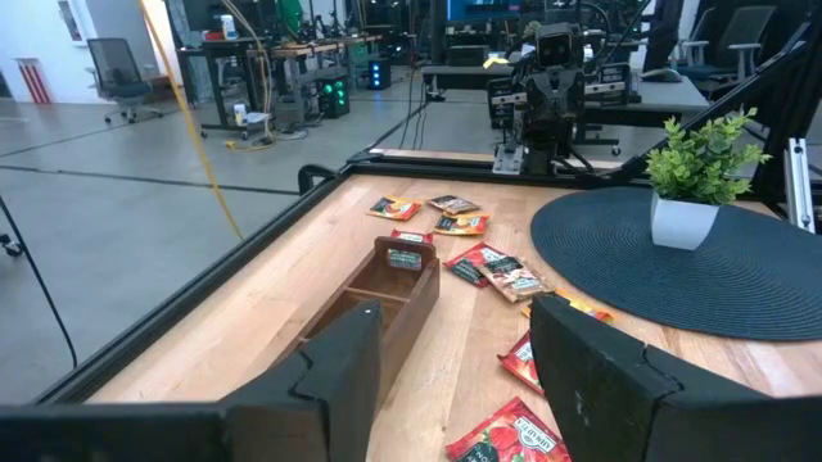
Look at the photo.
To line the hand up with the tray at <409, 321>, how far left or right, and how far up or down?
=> 1.6 cm left; 14.8 cm down
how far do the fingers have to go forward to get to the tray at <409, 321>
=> approx. 23.4 cm
